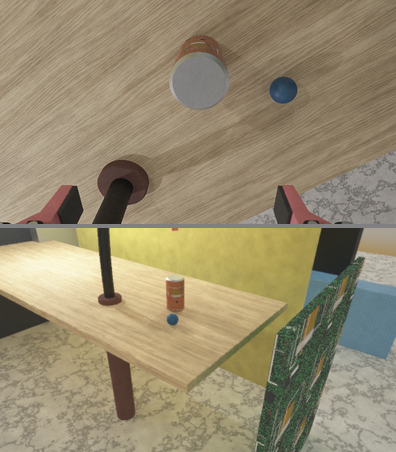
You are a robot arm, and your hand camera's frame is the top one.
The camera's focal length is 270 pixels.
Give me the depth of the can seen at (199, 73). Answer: It's about 29.2 centimeters away.
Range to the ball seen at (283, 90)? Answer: Estimated at 38.5 centimeters.
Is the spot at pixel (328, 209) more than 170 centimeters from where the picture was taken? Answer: no
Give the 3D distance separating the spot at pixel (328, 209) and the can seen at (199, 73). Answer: ~129.8 centimeters
